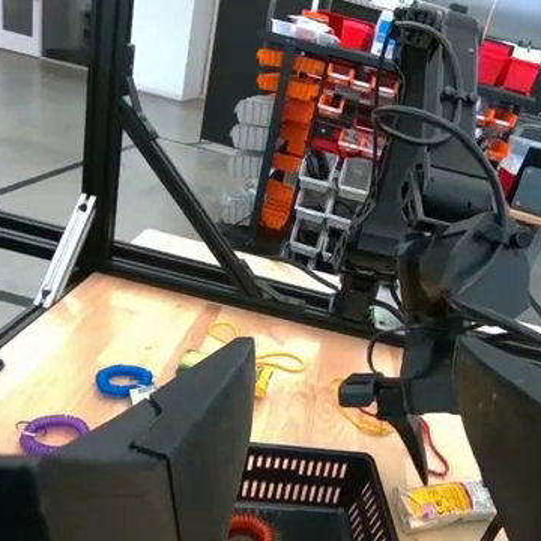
Prompt: I need to line up with the black basket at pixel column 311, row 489. How far sideways? Tell me briefly.
Response: 0.7 centimeters to the left.

Prompt: Distance from the jaw tips to the black basket along the approach axis? Tell me briefly.
Response: 21.1 centimeters ahead.

